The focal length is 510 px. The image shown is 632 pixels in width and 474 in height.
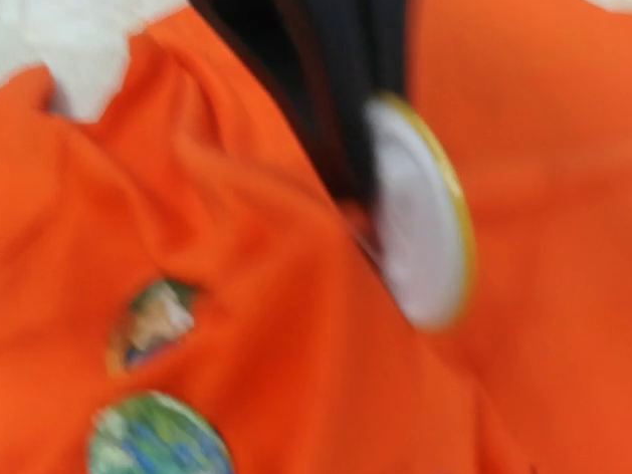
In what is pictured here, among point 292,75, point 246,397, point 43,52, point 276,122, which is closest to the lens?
point 292,75

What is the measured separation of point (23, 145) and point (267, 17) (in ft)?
0.521

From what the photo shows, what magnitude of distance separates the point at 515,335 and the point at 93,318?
15.1 cm

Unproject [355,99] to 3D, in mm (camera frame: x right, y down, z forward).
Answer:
(7, -26, 95)

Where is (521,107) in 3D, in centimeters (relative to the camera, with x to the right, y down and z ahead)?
(11.1, -7.0, 26.1)

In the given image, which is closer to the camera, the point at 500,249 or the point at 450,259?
the point at 450,259

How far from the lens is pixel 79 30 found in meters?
0.292

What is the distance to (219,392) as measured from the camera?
0.145m

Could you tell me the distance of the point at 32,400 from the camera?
15.1 centimetres

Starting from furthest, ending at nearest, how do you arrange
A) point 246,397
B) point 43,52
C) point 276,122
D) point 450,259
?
point 43,52 → point 276,122 → point 246,397 → point 450,259

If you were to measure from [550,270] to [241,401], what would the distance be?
0.432 ft

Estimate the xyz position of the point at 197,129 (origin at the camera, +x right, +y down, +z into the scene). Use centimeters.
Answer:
(-5.5, -5.0, 23.2)

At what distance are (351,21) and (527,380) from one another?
0.135 meters

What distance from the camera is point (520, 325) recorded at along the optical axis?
180 millimetres

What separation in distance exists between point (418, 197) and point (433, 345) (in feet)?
0.316

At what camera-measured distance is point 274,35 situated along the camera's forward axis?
12.1cm

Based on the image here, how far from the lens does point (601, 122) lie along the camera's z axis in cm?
26.0

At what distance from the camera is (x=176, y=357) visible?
154mm

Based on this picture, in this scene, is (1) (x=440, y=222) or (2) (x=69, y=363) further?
(2) (x=69, y=363)

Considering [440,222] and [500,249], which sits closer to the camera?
[440,222]

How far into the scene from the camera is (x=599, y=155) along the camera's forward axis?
242 mm

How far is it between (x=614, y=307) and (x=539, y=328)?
3.7cm

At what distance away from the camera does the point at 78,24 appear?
29.7cm
